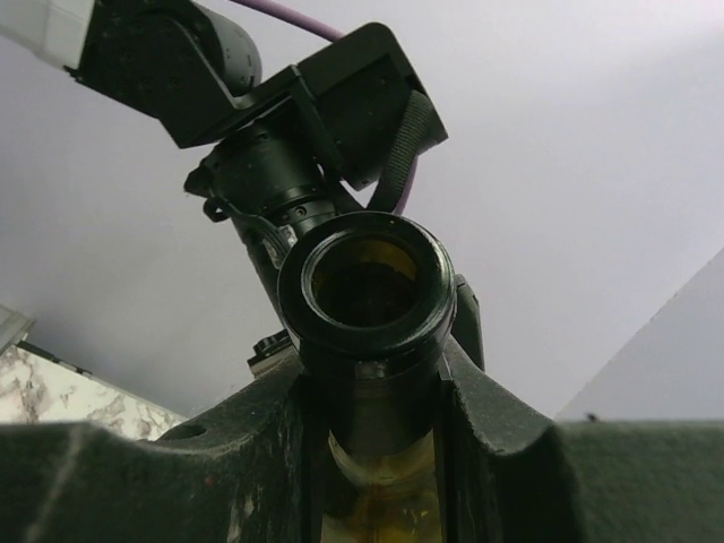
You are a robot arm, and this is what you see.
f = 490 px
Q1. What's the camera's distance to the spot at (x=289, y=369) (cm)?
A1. Approx. 10.8 centimetres.

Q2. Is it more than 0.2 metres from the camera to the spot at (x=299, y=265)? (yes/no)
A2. No.

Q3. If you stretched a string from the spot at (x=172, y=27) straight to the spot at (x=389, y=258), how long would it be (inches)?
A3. Approx. 7.7 inches.

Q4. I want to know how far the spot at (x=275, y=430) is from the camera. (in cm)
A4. Approx. 7.6 centimetres.

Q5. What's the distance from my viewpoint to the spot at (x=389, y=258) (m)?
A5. Approx. 0.097 metres.

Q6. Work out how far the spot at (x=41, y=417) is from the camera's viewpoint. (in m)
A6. Approx. 0.557 metres.

